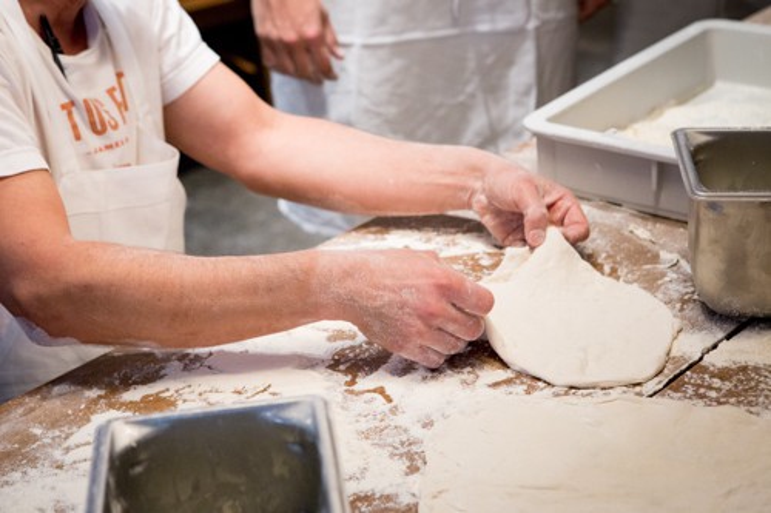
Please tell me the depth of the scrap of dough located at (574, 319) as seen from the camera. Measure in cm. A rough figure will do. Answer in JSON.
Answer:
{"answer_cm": 102}
